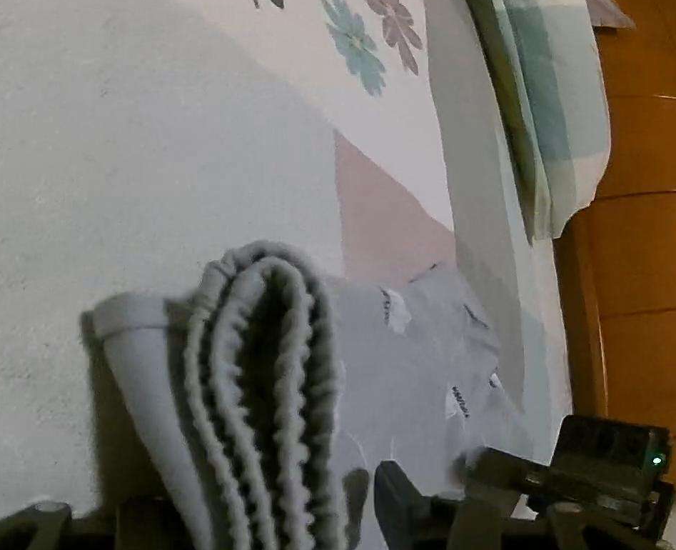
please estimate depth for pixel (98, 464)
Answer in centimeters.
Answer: 10.7
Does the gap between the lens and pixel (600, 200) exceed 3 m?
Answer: nope
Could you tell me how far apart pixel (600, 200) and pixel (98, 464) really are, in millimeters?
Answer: 1179
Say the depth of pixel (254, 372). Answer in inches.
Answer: 4.4
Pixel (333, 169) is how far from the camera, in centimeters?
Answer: 24.2
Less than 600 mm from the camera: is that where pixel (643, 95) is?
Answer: nope
